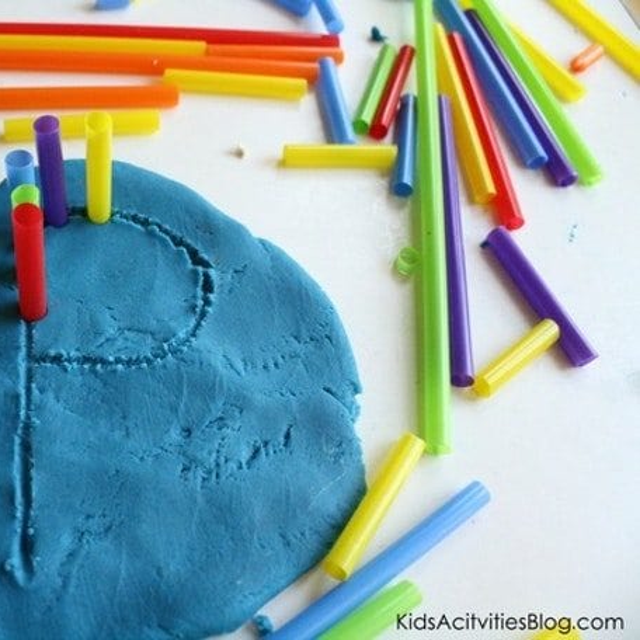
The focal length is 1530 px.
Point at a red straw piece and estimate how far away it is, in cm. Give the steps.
Pixel: (487, 139)
Edge pixels: (454, 32), (515, 228)
Size in pixels = √((515 - 454)² + (228 - 32)²) = 205 px
True size ≈ 6.2 cm
Depth = focal length · true size / size in pixels = 1530 · 6.2 / 205 = 46.3 cm
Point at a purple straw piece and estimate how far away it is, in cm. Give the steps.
Pixel: (454, 258)
Edge pixels: (445, 96), (462, 385)
Size in pixels = √((462 - 445)² + (385 - 96)²) = 289 px
True size ≈ 8.1 cm
Depth = focal length · true size / size in pixels = 1530 · 8.1 / 289 = 42.9 cm
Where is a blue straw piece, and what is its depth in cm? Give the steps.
Pixel: (406, 148)
Edge pixels: (403, 197), (409, 94)
Size in pixels = √((409 - 403)² + (197 - 94)²) = 103 px
True size ≈ 3.1 cm
Depth = focal length · true size / size in pixels = 1530 · 3.1 / 103 = 46.0 cm
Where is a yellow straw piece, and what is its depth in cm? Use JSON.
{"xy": [72, 42], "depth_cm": 47.4}
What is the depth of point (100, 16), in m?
0.490
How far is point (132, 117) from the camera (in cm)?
45.8
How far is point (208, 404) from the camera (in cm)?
39.5
